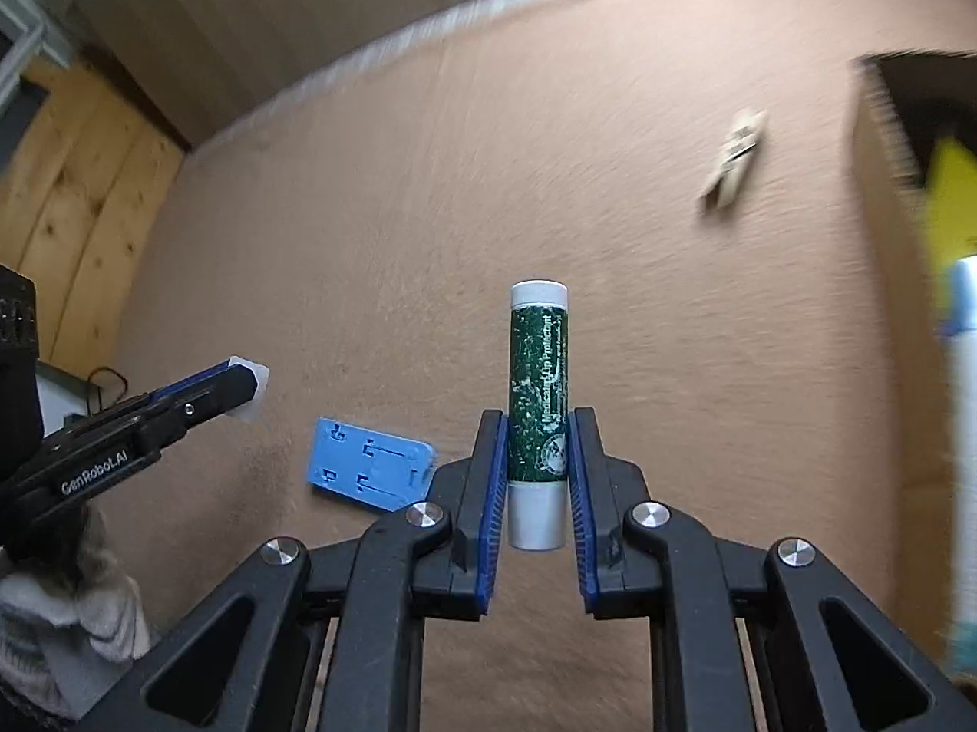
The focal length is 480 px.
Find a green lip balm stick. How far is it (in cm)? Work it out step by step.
Position in the image: (538, 383)
Edges: (507, 415), (567, 416)
Size in pixels = sqrt((567 - 507)^2 + (416 - 415)^2) = 60 px
Physical size: about 1.4 cm
Depth = focal length * physical size / size in pixels = 480 * 1.4 / 60 = 11.2 cm
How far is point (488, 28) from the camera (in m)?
0.335
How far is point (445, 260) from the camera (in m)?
0.251
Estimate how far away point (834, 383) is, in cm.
15.6
